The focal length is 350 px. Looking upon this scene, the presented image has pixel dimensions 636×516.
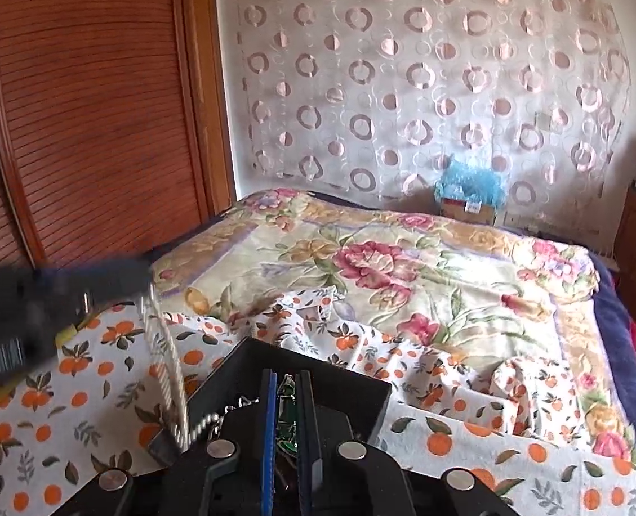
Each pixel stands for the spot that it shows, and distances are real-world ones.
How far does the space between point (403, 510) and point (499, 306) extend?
2.998ft

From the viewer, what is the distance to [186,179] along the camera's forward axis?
1.194 m

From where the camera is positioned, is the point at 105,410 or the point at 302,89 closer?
the point at 105,410

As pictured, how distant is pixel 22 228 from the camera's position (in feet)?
2.036

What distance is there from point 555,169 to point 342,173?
4.102 feet

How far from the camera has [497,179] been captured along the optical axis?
1.664 m

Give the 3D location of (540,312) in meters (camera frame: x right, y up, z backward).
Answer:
(0.620, -0.131, -0.810)

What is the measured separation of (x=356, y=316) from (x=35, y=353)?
30.50 inches

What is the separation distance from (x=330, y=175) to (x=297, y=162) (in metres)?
0.226

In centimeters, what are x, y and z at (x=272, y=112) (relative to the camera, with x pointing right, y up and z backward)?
(-26.0, 90.8, -201.3)

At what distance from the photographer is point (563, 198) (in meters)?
1.535

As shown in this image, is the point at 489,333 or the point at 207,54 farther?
the point at 207,54

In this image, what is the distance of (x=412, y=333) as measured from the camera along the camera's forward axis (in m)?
0.755

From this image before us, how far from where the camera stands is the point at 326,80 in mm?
1800

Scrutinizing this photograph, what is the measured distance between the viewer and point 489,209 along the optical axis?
160.8 centimetres

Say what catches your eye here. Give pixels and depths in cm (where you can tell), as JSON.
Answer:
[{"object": "wooden wardrobe", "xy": [62, 86], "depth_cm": 64.3}, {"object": "orange-print cloth", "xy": [485, 457], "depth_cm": 22.2}, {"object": "floral quilt", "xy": [400, 266], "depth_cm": 101.7}, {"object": "black tray", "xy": [344, 384], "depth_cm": 24.4}, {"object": "necklace", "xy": [167, 367]}]

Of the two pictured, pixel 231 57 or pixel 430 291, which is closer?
pixel 430 291

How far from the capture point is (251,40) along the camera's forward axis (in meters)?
1.802
